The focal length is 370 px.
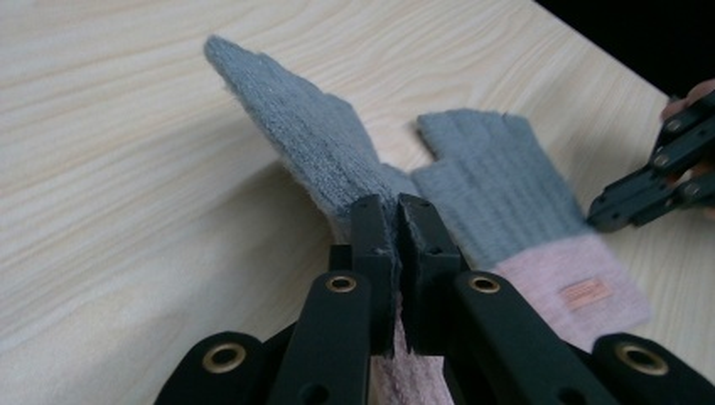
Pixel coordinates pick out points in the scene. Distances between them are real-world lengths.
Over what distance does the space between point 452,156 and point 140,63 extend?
17.9 centimetres

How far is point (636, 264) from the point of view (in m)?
0.227

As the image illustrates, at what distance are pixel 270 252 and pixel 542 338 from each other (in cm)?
12.1

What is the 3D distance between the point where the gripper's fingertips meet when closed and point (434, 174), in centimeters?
10.1

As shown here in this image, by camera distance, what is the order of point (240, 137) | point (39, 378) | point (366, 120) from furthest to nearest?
point (366, 120), point (240, 137), point (39, 378)

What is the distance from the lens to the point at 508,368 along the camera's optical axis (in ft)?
0.166

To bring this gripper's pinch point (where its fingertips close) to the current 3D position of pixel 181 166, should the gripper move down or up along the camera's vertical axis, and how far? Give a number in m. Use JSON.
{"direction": "up", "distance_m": 0.023}

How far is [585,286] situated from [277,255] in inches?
6.35

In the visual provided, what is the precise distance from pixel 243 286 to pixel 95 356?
52 millimetres

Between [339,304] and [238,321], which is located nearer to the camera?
[339,304]

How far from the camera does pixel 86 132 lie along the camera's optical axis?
162 mm

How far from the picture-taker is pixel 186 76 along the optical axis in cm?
19.6

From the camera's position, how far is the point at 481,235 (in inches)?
7.45

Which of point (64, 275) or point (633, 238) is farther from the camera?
point (633, 238)

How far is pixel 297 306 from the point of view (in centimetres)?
15.0

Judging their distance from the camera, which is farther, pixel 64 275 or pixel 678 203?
pixel 678 203

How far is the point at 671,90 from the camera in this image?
414mm

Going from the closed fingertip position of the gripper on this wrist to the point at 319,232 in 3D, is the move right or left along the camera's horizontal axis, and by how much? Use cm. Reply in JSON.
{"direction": "left", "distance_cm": 2.8}

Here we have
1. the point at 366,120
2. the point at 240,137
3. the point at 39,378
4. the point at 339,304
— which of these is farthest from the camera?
the point at 366,120

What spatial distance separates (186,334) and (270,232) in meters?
0.053

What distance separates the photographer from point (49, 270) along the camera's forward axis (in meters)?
0.129

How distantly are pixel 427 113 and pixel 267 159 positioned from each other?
0.352ft

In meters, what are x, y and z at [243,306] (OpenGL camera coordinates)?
(-0.044, -0.041, -0.143)

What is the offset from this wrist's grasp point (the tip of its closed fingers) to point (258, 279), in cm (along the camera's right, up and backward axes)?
(-5.1, -2.5, -3.8)

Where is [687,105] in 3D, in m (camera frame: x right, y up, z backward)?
(0.194, 0.056, -0.212)

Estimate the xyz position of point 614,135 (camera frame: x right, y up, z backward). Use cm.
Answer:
(21.7, 5.5, -30.3)

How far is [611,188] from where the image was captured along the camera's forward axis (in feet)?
0.681
